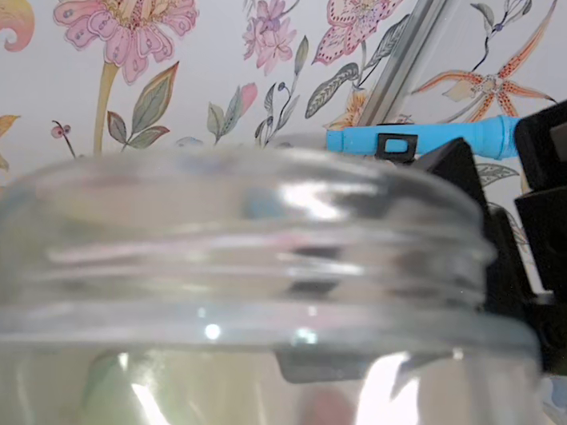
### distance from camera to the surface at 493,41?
801 millimeters.

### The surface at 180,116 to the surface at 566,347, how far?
545 millimeters.

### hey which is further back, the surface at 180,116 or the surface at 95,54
The surface at 180,116.

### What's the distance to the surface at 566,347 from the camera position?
137 millimeters.

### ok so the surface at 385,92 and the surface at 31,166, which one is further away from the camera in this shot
The surface at 385,92.

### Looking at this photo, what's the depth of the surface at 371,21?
781 millimeters.

